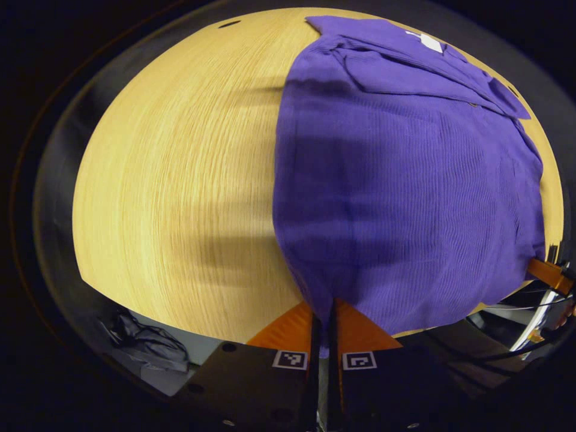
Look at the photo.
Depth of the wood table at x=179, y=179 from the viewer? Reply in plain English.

The camera is separated from the wood table at x=179, y=179 by 14.2 centimetres.

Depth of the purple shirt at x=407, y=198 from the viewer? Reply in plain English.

The camera is separated from the purple shirt at x=407, y=198 by 12.5 centimetres.

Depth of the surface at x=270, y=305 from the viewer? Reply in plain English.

The camera is separated from the surface at x=270, y=305 by 13.6 centimetres.

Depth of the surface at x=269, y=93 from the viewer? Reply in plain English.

The camera is separated from the surface at x=269, y=93 by 14.1 centimetres.

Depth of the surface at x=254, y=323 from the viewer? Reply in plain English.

The camera is separated from the surface at x=254, y=323 by 13.8 centimetres.

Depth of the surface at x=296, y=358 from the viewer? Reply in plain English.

The camera is separated from the surface at x=296, y=358 by 6.2 centimetres.

